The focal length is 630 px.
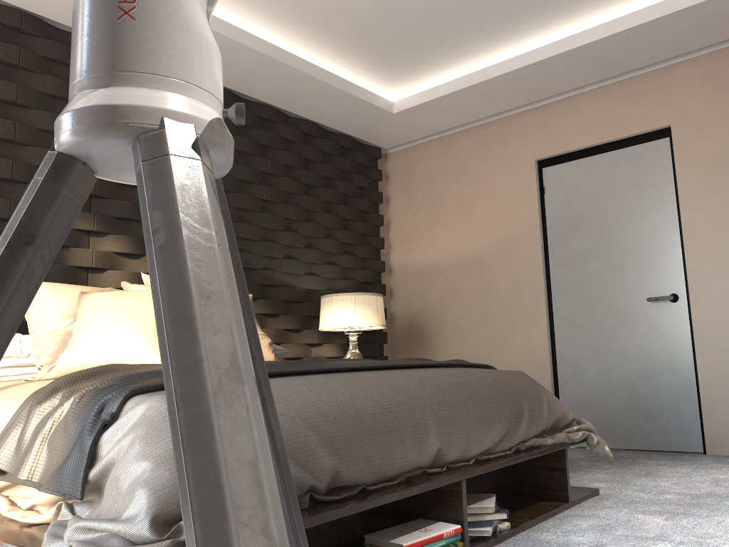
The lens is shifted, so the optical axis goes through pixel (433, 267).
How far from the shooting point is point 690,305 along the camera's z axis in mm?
3958

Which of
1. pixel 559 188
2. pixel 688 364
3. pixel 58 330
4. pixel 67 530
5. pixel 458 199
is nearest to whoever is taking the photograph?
pixel 67 530

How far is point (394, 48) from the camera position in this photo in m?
4.14

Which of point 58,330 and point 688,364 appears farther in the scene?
point 688,364

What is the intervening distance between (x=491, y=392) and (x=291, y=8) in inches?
101

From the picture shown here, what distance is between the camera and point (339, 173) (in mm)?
4998

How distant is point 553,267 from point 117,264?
2850 mm

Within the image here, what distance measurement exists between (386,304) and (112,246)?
240 centimetres

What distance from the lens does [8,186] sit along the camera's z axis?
3.10 meters

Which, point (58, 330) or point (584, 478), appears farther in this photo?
point (584, 478)

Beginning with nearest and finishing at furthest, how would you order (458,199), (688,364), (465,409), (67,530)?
(67,530) < (465,409) < (688,364) < (458,199)

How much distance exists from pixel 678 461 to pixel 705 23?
2.54 metres

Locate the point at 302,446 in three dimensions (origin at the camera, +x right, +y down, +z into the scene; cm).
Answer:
(-32, 44, 154)

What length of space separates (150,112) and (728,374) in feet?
13.0

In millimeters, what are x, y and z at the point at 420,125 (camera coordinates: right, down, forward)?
(-103, -1132, 5010)

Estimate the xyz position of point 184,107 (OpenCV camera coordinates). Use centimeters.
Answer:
(-14, -9, 36)

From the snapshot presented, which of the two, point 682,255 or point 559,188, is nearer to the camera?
point 682,255

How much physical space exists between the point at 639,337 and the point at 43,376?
11.0ft

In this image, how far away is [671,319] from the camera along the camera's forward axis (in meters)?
4.03

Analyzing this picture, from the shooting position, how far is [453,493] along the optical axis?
2.00m

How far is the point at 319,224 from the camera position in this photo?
4.74m

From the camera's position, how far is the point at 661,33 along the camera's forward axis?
12.3 ft

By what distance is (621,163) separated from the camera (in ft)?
14.2
